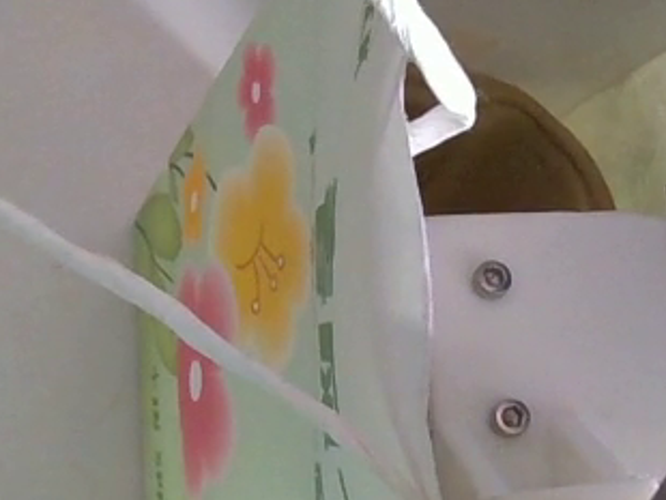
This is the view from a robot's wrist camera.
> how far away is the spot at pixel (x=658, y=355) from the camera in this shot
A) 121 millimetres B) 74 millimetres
A)
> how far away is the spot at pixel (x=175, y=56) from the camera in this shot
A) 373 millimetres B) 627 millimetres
A)
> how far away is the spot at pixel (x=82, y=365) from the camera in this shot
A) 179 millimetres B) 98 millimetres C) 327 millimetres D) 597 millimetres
C)
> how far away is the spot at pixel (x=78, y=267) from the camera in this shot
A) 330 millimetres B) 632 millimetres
A)
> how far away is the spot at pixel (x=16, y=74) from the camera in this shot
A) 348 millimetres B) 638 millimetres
A)
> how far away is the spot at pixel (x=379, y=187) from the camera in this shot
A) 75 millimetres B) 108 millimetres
B)
